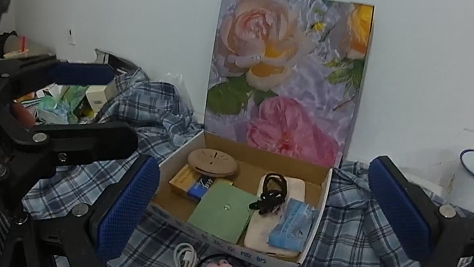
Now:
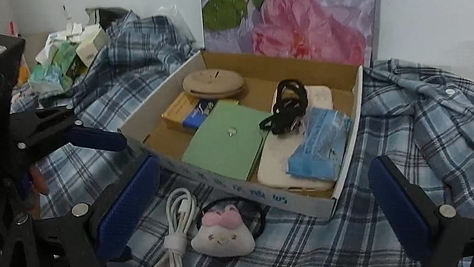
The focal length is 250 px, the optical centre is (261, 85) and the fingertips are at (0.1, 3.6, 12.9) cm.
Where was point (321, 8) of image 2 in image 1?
[308, 117]
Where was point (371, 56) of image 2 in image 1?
[341, 159]
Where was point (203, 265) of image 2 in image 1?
out of view
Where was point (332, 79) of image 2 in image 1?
[307, 175]
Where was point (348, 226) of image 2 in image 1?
out of view
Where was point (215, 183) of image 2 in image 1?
[213, 243]
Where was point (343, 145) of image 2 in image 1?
[308, 228]
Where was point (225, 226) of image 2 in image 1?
out of view
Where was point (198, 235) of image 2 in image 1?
out of view
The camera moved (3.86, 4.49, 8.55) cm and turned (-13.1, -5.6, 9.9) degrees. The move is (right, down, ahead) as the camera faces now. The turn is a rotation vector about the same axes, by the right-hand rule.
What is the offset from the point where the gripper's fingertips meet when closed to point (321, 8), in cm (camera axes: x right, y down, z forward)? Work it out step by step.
Match in image 1: (308, 117)
Lens distortion: too large to triangulate
Estimated depth ≈ 31.8 cm
Right of the camera ≈ 8.1 cm
Down from the camera ≈ -10.3 cm
Offset = (right, down, depth) − fingertips = (8.1, -10.3, 31.8) − (0.1, 3.6, 12.9) = (8.0, -13.9, 18.9) cm
If I closed now, would that point be between the fingertips? no
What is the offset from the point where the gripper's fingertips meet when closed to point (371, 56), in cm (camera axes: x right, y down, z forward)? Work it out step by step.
Match in image 1: (341, 159)
Lens distortion: too large to triangulate
Estimated depth ≈ 30.7 cm
Right of the camera ≈ 14.6 cm
Down from the camera ≈ -3.7 cm
Offset = (right, down, depth) − fingertips = (14.6, -3.7, 30.7) − (0.1, 3.6, 12.9) = (14.5, -7.3, 17.8) cm
If I closed now, would that point be between the fingertips? no
